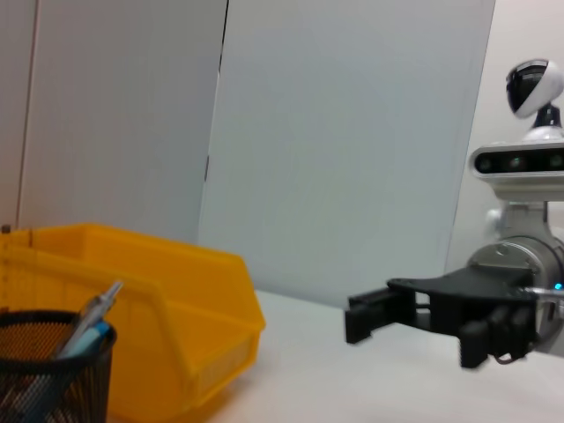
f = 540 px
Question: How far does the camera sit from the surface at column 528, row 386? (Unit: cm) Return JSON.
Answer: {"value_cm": 61.4}

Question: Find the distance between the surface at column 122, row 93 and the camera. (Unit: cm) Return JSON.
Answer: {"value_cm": 64.7}

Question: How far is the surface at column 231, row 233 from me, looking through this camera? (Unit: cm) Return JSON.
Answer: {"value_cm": 89.3}

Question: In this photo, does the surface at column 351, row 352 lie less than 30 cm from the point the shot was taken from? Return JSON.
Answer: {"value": false}

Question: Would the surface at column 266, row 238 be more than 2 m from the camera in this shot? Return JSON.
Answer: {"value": false}

